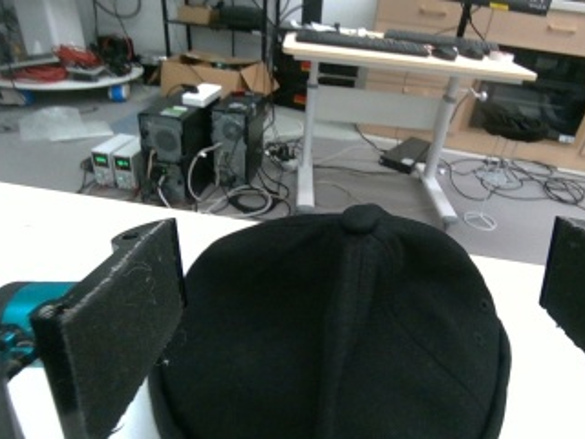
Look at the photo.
[INFO] the spot at pixel (485, 202) observed depth: 1.866m
[INFO] farther from viewpoint the spot at pixel (551, 207) vs the black cap near (344, 330): the spot at pixel (551, 207)
[INFO] the spot at pixel (194, 242) depth (from camera): 0.346m
[INFO] closer to viewer the spot at pixel (103, 207) vs the spot at pixel (379, 341): the spot at pixel (379, 341)
[INFO] the spot at pixel (128, 116) camera distance: 2.355m
[INFO] 3D distance between the spot at pixel (194, 242) and the black cap near (344, 330): 0.220m
[INFO] estimated depth of the spot at pixel (419, 138): 2.281m
